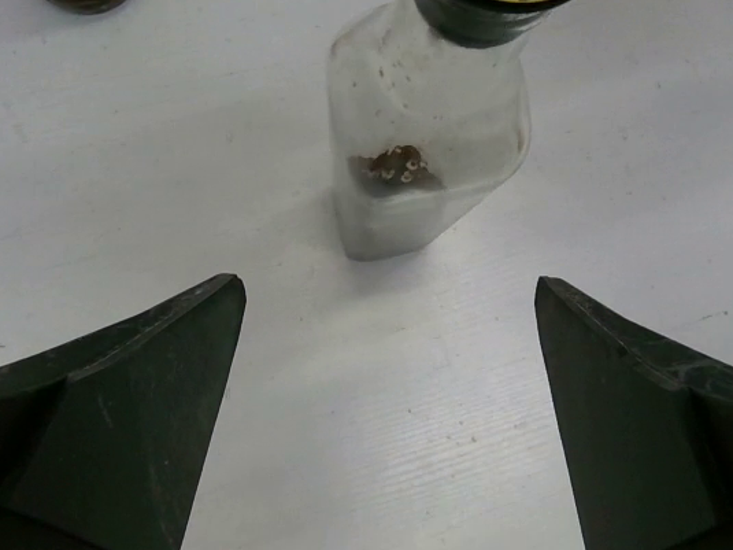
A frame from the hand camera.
Tell me the gap between the fingertips and the tiny spice shaker at pixel (426, 88). Use a full sentence. The gap from the gripper tips to the tiny spice shaker at pixel (426, 88) is around 2.2 in.
